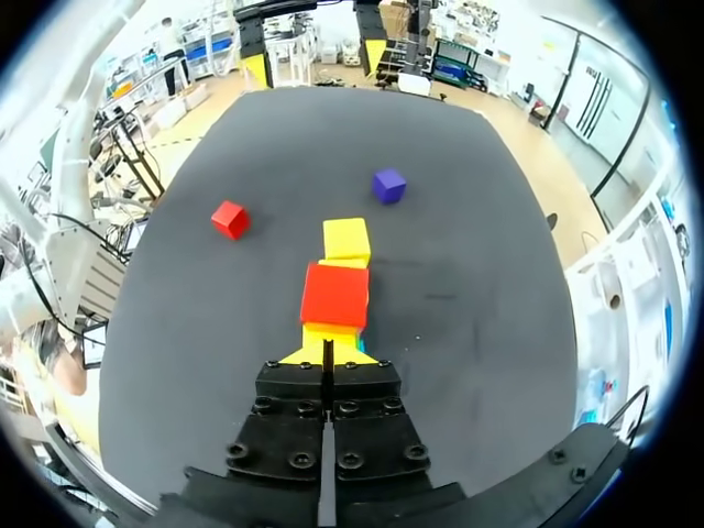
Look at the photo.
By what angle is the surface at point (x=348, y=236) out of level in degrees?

0 degrees

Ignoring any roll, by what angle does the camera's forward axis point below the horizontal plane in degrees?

63 degrees

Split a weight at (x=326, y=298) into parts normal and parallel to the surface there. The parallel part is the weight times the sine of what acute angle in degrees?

0 degrees

